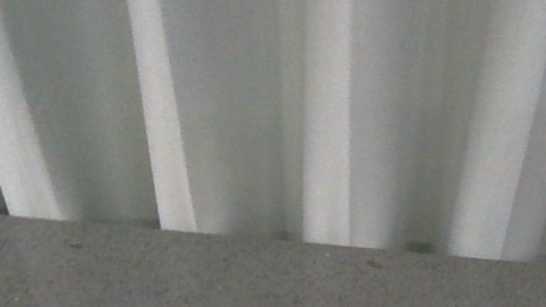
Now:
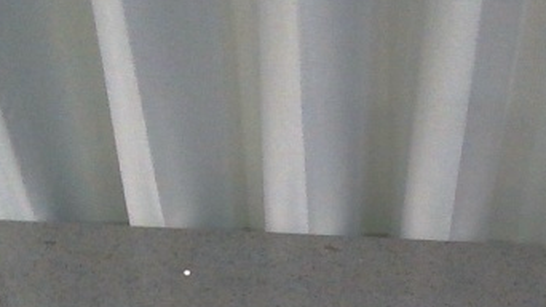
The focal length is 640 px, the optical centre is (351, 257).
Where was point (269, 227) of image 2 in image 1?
[307, 237]
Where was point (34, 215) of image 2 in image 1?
[61, 214]
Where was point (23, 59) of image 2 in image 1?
[52, 51]
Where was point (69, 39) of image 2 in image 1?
[102, 30]
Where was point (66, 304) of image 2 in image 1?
out of view
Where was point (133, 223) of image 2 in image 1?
[164, 227]
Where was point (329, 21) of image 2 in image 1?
[384, 21]
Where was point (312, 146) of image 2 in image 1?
[358, 155]
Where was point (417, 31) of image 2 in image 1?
[480, 33]
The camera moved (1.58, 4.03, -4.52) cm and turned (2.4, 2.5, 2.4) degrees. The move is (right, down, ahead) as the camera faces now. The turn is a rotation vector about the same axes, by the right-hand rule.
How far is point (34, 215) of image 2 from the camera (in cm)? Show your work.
In image 1: (61, 214)
Lens distortion: small
Corrected for the turn = (61, 214) rotated by (-2.4, -2.5, -2.4) degrees = (26, 253)
Parallax in y = 253 - 215 = 38 px
Pixels from centre = 253 - 257 = -4 px
Depth = (focal length * move down - pixels from centre * move ahead) / parallax = (640 * 4.03 - (-4) * (-4.52)) / 38 = (2579.2 - 18.08) / 38 = 2561.12 / 38 = 67.4 cm
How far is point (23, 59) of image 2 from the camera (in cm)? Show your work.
In image 1: (52, 51)
Lens distortion: small
Corrected for the turn = (52, 51) rotated by (-2.4, -2.5, -2.4) degrees = (13, 89)
Parallax in y = 89 - 59 = 30 px
Pixels from centre = 89 - 257 = -168 px
Depth = (focal length * move down - pixels from centre * move ahead) / parallax = (640 * 4.03 - (-168) * (-4.52)) / 30 = (2579.2 - 759.36) / 30 = 1819.84 / 30 = 60.7 cm
